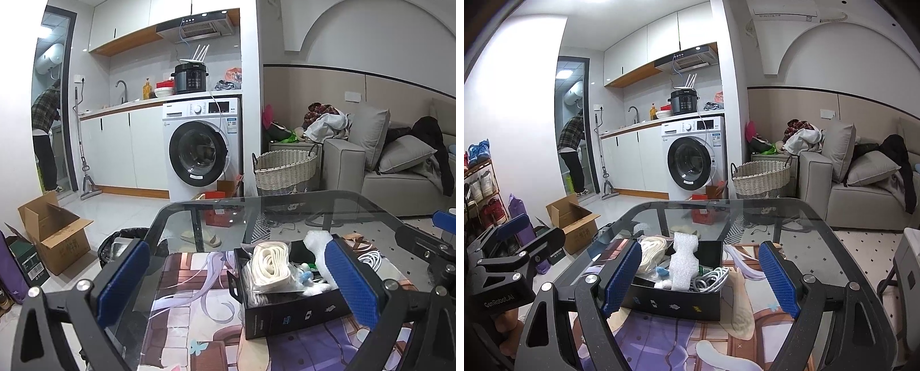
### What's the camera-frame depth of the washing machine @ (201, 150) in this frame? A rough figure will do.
It's roughly 1572 mm from the lens.

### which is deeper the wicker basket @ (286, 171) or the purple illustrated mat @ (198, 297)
It's the wicker basket.

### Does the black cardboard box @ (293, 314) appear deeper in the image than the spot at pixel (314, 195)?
no

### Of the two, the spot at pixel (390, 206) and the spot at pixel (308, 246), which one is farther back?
The spot at pixel (390, 206) sits farther back.

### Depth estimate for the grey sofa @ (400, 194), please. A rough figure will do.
I'd say 1095 mm.

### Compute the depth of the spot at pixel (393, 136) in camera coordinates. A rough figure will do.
1207 mm.

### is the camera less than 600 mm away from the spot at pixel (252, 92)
no

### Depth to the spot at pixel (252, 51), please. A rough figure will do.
The camera is 1247 mm from the spot at pixel (252, 51).

